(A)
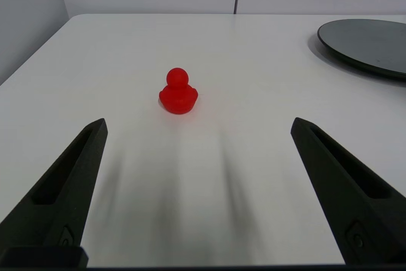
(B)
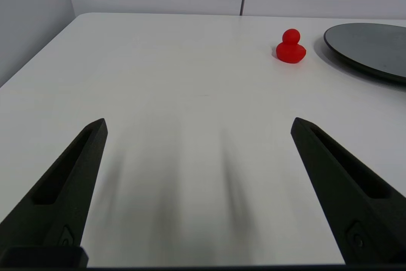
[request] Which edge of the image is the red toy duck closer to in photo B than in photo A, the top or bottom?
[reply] top
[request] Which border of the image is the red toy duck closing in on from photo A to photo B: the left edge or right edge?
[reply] right edge
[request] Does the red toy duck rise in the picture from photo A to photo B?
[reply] yes
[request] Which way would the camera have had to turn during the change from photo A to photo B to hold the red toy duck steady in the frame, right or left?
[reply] right
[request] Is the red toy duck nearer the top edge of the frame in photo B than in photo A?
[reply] yes
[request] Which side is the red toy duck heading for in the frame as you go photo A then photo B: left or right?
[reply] right
